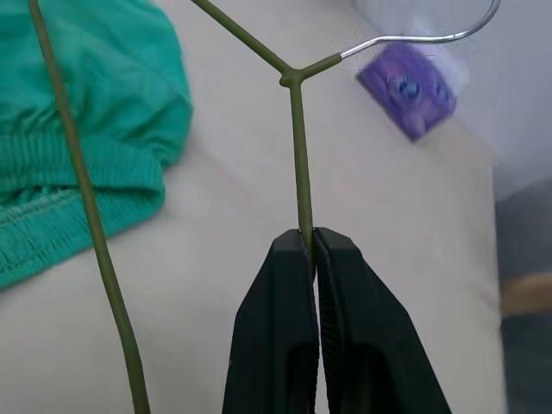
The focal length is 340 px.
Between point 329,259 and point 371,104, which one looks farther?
point 371,104

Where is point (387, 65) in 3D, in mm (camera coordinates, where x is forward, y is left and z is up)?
(435, -146, 180)

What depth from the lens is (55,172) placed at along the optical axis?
0.534 feet

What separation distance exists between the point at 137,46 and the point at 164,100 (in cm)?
6.2

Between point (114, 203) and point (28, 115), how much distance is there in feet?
0.183

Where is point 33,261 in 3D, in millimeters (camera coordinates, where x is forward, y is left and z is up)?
(148, 105, -24)

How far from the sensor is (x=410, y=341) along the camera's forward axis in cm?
6.2

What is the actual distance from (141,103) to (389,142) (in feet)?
1.089

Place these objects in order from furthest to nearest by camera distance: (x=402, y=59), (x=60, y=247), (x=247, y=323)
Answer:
1. (x=402, y=59)
2. (x=60, y=247)
3. (x=247, y=323)

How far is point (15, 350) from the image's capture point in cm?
13.1

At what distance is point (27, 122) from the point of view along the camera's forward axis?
0.514 ft

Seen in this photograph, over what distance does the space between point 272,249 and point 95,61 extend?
0.553ft

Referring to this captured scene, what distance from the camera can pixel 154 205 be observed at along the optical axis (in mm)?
192

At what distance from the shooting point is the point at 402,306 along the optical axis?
0.068 m

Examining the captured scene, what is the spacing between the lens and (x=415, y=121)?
45.6 centimetres

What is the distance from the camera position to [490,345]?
34.4 centimetres

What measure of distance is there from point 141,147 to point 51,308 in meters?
0.097

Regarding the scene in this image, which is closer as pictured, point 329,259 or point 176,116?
point 329,259

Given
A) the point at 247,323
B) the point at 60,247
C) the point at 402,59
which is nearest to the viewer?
the point at 247,323

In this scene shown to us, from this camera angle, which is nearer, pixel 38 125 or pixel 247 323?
pixel 247 323

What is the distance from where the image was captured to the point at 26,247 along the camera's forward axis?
5.79 inches

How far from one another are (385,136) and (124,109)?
34.1 cm

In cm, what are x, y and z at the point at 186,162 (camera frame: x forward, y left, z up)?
(22.1, 5.6, 2.9)
